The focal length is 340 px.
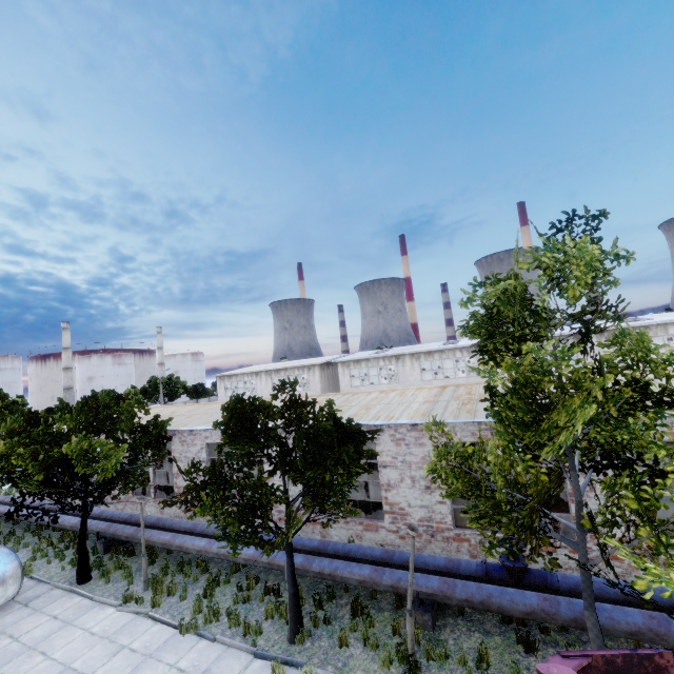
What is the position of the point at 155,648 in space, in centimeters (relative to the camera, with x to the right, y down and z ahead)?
(-523, 895, 970)

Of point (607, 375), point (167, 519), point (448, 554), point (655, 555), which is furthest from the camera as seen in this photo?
point (167, 519)

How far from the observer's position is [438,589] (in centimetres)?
913

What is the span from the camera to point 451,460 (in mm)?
6906

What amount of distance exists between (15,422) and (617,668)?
1858 centimetres

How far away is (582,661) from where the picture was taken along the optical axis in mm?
4598

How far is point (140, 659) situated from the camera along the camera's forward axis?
30.7 ft

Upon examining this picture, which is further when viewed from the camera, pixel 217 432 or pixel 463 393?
pixel 217 432

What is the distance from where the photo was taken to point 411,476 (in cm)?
1284

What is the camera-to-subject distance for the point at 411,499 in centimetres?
1281

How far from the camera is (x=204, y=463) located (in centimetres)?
1750

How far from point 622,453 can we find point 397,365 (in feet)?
94.3

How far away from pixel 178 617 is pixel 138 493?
15.9m

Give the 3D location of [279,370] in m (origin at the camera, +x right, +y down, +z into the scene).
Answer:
(-7.25, 4.19, 42.56)

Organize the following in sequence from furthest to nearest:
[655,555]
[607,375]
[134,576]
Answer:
[134,576], [655,555], [607,375]

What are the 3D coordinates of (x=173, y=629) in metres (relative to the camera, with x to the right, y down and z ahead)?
(-5.04, 8.99, 10.37)

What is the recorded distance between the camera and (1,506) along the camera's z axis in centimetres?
2055

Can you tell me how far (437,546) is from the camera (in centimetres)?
1234

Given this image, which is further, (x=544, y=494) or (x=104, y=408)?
(x=104, y=408)

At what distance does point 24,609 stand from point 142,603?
4661mm

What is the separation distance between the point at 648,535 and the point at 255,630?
32.5 ft

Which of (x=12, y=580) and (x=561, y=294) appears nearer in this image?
(x=561, y=294)

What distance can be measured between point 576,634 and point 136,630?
41.3ft
